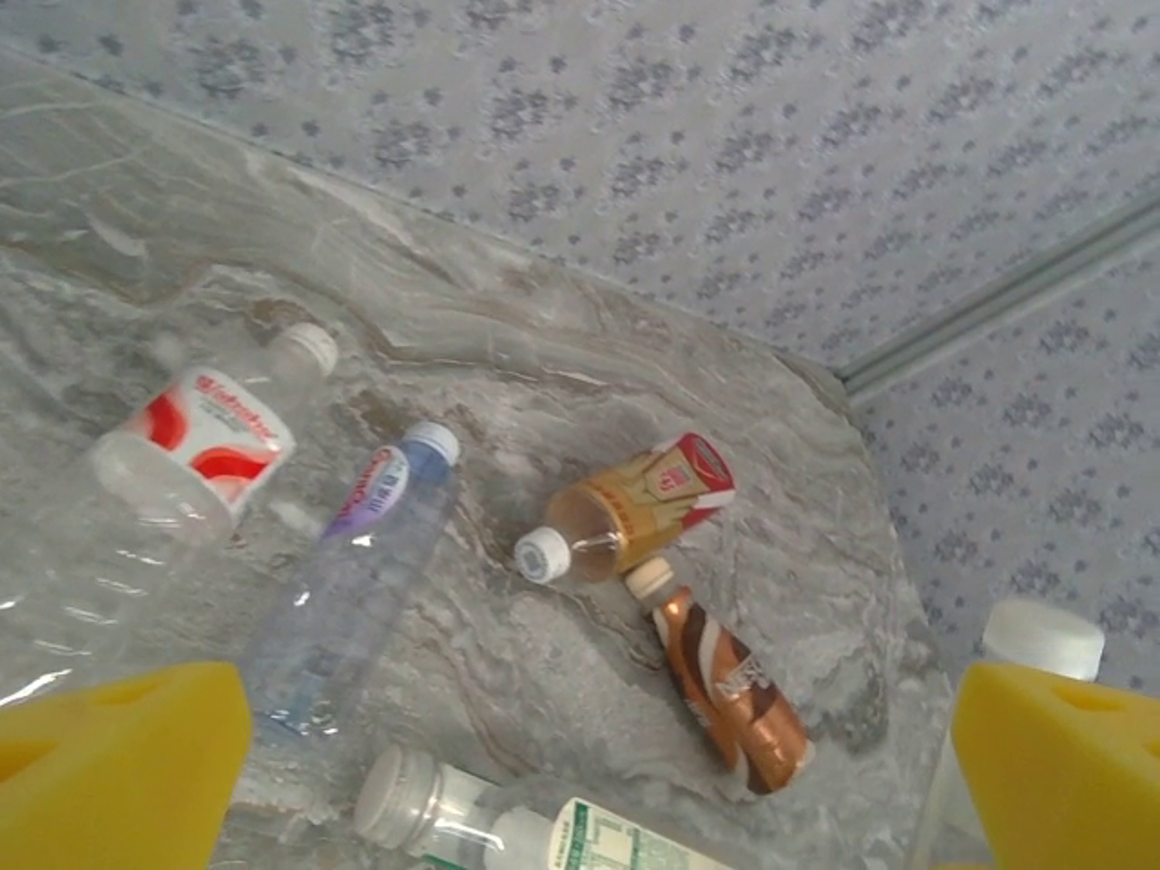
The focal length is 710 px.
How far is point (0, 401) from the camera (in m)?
0.311
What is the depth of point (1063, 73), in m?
0.550
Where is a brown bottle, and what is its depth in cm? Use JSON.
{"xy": [613, 517], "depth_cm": 43.3}
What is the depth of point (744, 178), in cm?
59.6
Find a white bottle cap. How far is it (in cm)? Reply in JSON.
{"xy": [541, 551], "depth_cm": 41.4}
